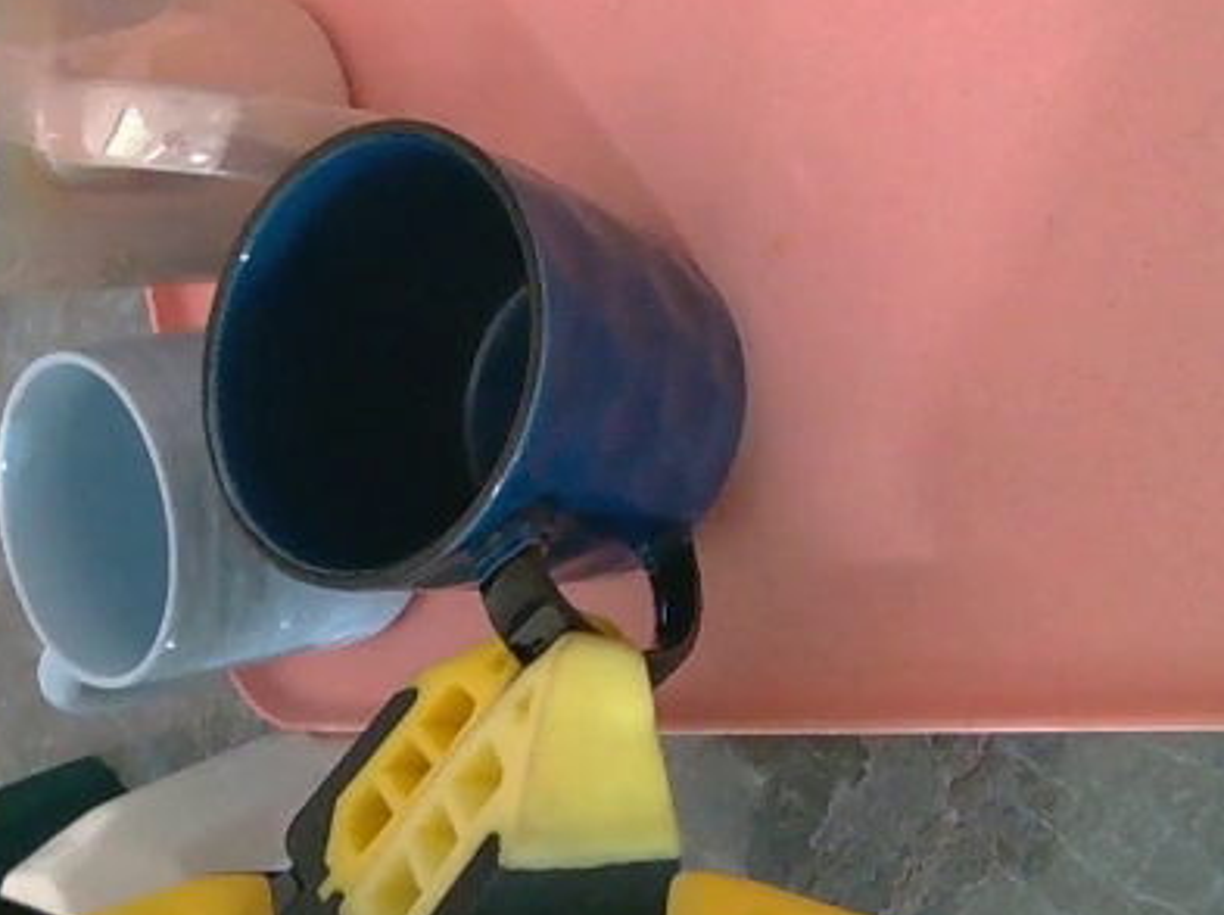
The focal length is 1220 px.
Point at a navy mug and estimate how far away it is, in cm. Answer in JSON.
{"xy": [471, 381], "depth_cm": 30.5}
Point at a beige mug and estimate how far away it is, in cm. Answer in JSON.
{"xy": [57, 122], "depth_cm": 27.0}
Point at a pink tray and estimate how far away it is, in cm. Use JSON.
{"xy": [1020, 60], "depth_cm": 22.8}
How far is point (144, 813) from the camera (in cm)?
34.1
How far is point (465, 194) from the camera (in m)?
0.250
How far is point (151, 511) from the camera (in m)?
0.380
